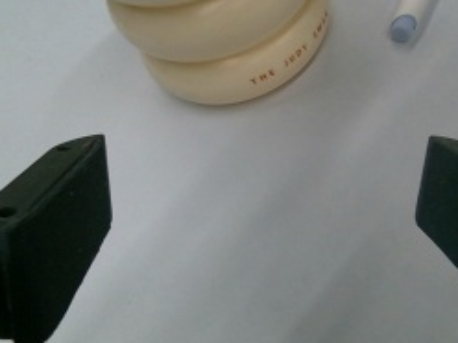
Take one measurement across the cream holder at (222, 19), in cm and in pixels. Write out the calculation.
Real span ≈ 9.9 cm
Edges: (113, 19), (327, 19)
Span in pixels = 327 − 113 = 214 px
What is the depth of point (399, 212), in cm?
15.9
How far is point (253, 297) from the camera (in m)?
0.160
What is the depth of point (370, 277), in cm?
15.1
